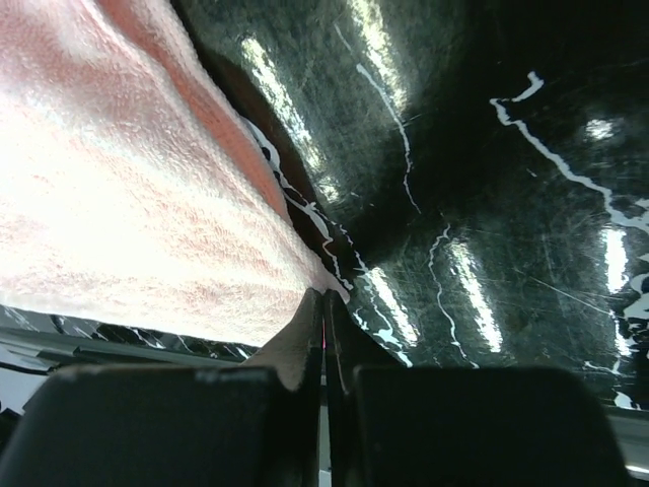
Can you tell how far the spot at 130,277 is from the camera? Report lengths in centimeters. A rough figure will do. -> 20cm.
The spot at 564,56 and the spot at 124,23: which of them is farther from the lens? -> The spot at 124,23.
Looking at this photo, what's the depth of the spot at 156,47? Report lengths in centimeters. A rough figure will do. -> 11cm.
Is the gap between the camera and the spot at 610,250 smaller than 5cm? -> No.
